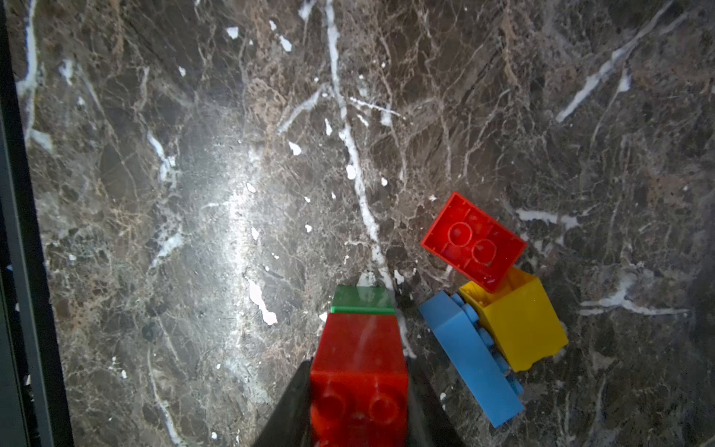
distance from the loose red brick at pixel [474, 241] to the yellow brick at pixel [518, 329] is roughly 4.7 cm
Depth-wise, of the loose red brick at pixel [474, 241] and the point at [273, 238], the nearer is the loose red brick at pixel [474, 241].
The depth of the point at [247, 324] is 16.4 cm.
